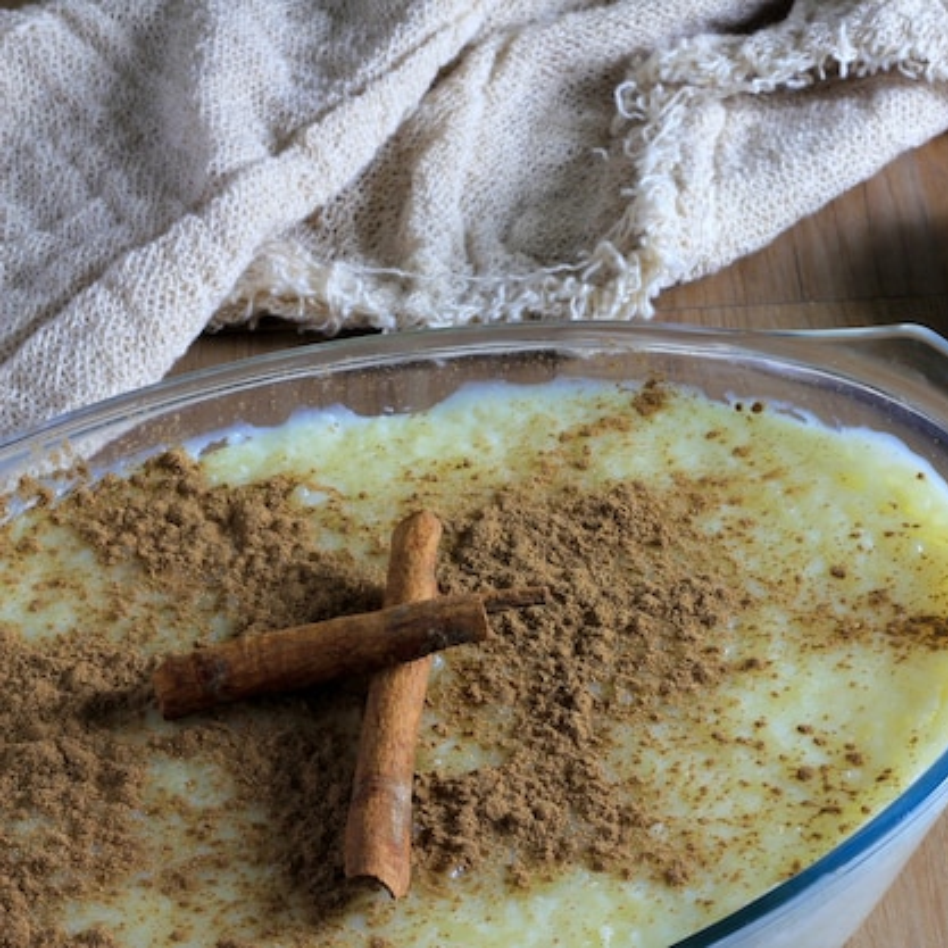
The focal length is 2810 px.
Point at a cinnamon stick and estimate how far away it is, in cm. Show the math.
Position in the image: (326, 651)
Edge pixels: (153, 687), (544, 596)
Apparent size = √((544 - 153)² + (687 - 596)²) = 401 px
Physical size ≈ 7.8 cm
Depth = focal length · physical size / apparent size = 2810 · 7.8 / 401 = 54.7 cm
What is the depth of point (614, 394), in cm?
61.8
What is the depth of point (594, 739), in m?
0.55
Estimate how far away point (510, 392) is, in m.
0.61
